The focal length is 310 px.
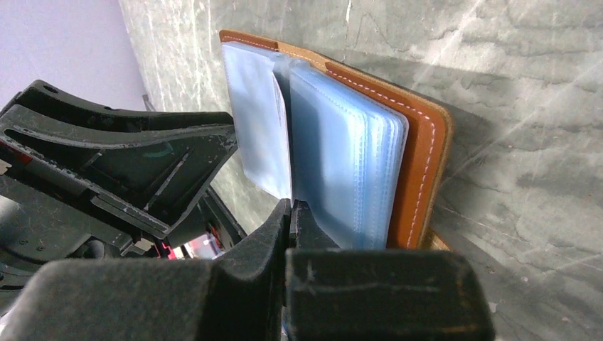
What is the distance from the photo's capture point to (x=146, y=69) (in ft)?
1.540

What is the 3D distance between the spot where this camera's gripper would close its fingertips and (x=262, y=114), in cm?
5.4

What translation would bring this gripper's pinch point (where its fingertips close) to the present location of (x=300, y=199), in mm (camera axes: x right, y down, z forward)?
(3, -4, 1)

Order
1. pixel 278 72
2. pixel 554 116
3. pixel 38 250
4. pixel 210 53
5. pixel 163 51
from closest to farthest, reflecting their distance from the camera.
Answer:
pixel 554 116 < pixel 278 72 < pixel 38 250 < pixel 210 53 < pixel 163 51

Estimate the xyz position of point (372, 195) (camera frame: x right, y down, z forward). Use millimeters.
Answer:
(22, 9, 104)

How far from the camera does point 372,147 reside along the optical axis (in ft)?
0.315

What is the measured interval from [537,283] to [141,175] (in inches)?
7.69

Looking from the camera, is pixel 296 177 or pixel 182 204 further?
pixel 182 204

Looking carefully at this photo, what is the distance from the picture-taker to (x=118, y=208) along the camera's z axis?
0.579 feet

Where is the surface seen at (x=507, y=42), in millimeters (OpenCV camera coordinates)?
(47, -30, 72)

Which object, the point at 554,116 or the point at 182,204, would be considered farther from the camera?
the point at 182,204

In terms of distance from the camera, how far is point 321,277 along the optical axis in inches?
1.26

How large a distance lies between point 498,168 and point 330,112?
0.055 meters

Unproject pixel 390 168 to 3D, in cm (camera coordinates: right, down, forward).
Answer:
(2.6, 0.0, 9.6)

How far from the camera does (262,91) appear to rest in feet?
0.517

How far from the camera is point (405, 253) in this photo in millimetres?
34

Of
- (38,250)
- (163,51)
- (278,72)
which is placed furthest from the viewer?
(163,51)

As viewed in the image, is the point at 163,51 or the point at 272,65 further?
the point at 163,51

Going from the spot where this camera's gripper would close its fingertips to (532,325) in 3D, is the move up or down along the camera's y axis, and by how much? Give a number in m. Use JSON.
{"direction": "down", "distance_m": 0.029}

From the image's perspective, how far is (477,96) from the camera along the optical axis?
0.082 m

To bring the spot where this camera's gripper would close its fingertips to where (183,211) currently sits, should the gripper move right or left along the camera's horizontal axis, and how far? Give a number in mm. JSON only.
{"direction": "left", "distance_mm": 76}

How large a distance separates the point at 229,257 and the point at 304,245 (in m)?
0.021

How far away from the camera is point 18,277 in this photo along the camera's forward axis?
0.173 metres

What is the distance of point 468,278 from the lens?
0.106 ft

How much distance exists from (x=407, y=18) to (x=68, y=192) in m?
0.184

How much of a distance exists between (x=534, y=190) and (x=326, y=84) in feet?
0.236

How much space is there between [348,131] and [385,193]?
0.078 ft
